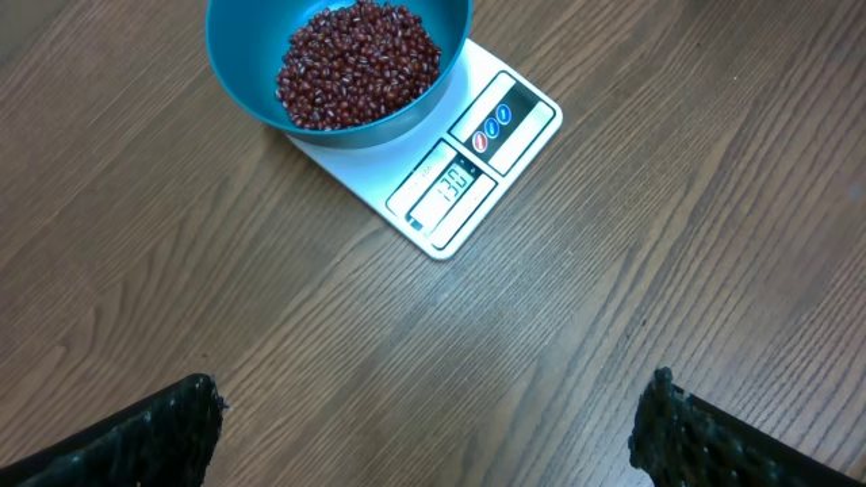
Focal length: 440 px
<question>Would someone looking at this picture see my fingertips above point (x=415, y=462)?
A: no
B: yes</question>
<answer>B: yes</answer>
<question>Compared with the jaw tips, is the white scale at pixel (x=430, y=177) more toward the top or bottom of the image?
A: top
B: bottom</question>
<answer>A: top</answer>
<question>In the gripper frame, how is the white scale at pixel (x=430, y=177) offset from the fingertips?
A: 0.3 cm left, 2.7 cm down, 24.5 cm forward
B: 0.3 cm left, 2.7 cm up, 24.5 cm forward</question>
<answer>A: 0.3 cm left, 2.7 cm down, 24.5 cm forward</answer>
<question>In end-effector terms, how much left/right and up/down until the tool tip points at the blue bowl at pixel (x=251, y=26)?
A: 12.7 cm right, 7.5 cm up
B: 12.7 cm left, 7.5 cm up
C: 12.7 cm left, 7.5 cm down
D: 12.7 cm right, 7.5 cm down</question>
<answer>B: 12.7 cm left, 7.5 cm up</answer>
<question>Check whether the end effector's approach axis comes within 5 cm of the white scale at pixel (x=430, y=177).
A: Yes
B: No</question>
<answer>A: Yes</answer>
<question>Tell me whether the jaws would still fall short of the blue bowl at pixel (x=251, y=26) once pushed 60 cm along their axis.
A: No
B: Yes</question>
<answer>A: No</answer>
